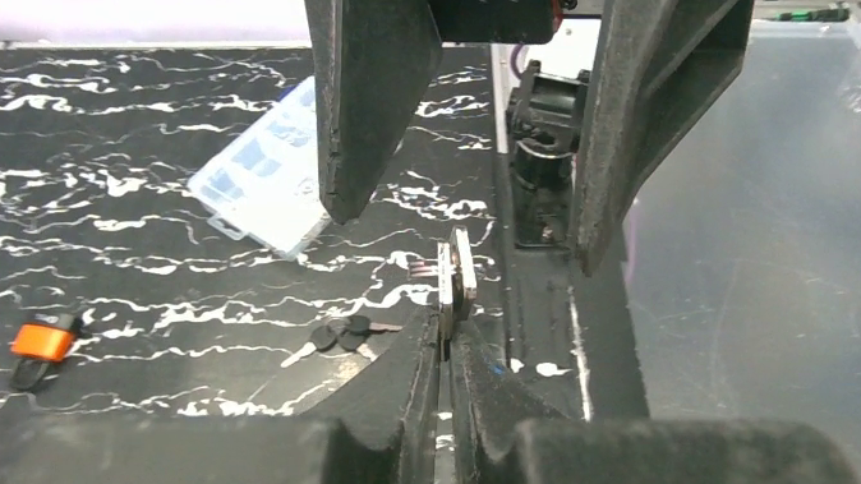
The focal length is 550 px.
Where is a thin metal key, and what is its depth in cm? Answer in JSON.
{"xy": [323, 336], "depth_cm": 51.2}
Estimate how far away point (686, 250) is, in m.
0.571
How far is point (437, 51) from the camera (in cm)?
18.1
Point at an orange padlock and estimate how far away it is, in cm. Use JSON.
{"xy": [49, 332], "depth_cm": 49.2}
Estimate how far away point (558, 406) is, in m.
0.485
